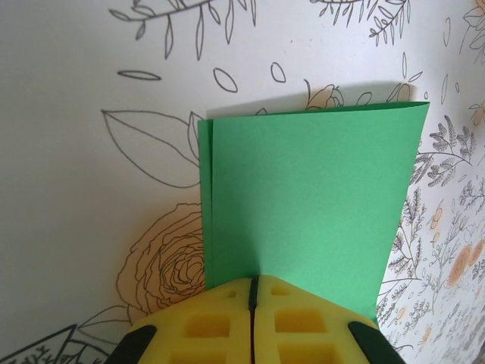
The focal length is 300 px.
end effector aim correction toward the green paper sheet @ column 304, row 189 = 1.6 cm to the right, 3.0 cm up.
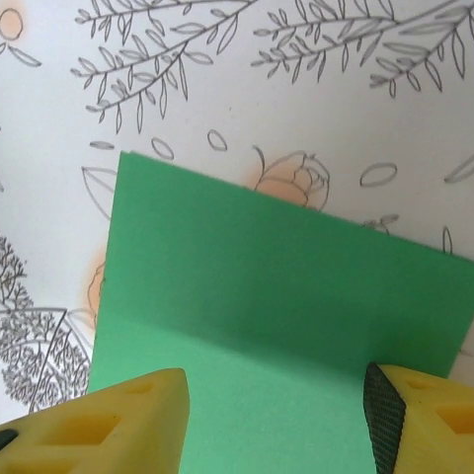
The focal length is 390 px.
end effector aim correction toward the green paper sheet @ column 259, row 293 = 0.5 cm to the left, 1.6 cm up.
